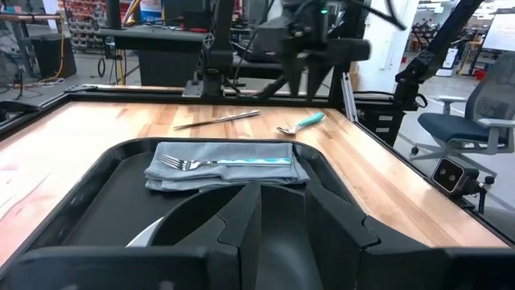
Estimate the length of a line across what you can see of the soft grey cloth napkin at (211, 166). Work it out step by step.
Physical size: about 23.6 cm
Endpoints: (148, 166), (299, 166)
Size in the image = 299 - 148 = 151 px
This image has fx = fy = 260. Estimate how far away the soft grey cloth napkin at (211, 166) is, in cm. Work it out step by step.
Depth = focal length * physical size / size in the image = 260 * 23.6 / 151 = 40.6 cm
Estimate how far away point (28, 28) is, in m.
3.611
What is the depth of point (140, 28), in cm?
107.0
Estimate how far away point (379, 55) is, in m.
3.741
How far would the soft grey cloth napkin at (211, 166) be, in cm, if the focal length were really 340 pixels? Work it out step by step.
Depth = focal length * physical size / size in the image = 340 * 23.6 / 151 = 53.1 cm
